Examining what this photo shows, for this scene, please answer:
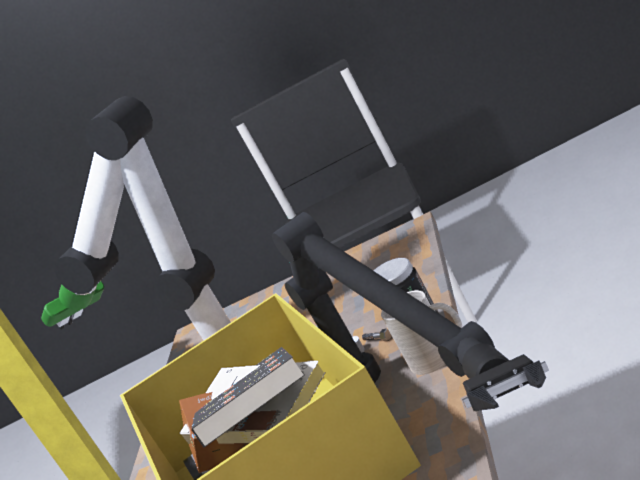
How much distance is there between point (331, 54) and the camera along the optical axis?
388.5 centimetres

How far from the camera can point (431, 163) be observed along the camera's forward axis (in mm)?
4060

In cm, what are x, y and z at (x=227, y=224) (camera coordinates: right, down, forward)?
(-37.5, -6.3, 409.6)

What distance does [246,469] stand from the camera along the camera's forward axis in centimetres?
127.6

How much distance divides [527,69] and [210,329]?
95.57 inches

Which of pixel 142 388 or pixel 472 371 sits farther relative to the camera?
pixel 142 388

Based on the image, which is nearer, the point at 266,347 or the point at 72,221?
the point at 266,347

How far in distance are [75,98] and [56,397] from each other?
1.44m

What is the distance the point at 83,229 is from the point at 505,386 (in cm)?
93.0

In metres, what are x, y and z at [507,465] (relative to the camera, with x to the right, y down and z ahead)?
(0.457, 0.549, 2.459)

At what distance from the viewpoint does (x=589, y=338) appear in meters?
2.76

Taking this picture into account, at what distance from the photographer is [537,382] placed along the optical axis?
1.15 meters

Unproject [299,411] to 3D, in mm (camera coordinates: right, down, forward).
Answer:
(-26, 218, 1285)

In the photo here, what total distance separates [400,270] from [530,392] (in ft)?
3.94

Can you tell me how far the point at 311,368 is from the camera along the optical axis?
144.4 cm

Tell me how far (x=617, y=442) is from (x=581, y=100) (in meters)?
1.99

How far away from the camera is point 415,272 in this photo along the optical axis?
1629 mm

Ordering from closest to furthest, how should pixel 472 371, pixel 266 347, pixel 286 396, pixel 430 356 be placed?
pixel 472 371
pixel 286 396
pixel 430 356
pixel 266 347

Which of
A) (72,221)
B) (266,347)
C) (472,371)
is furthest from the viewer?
(72,221)

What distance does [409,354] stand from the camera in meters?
1.55

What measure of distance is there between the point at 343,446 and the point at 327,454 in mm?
23

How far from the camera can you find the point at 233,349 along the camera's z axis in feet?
5.46
